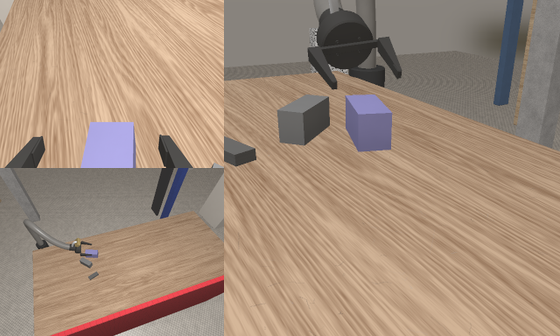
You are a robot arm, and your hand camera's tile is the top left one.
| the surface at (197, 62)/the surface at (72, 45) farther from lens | the surface at (72, 45) |
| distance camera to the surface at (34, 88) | 0.329 metres |
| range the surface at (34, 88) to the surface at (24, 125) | 0.078 metres |
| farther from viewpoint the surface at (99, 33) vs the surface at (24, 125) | the surface at (99, 33) |
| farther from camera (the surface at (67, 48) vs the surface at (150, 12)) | the surface at (150, 12) |
